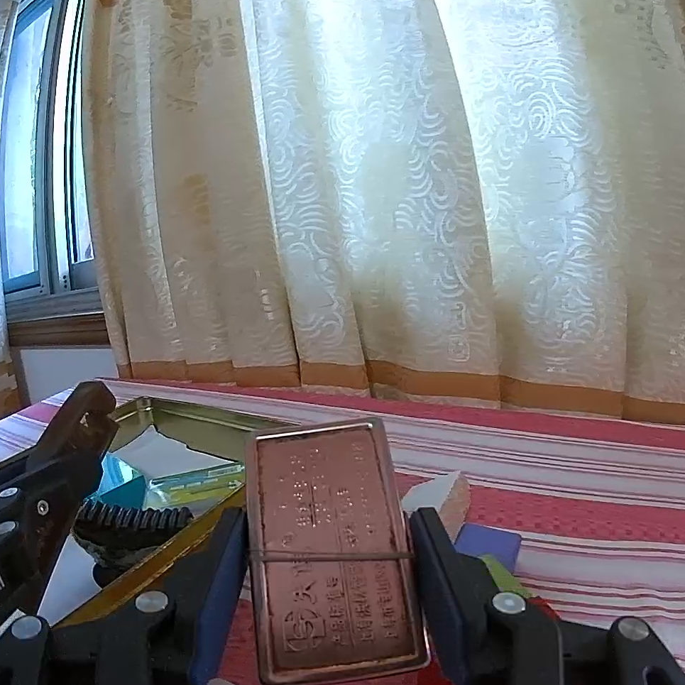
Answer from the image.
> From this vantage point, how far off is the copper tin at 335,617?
~9.6 centimeters.
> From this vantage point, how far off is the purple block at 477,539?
~23.6 centimeters.
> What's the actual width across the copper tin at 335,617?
~4.0 centimeters.
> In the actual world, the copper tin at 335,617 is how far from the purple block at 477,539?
~16.7 centimeters.
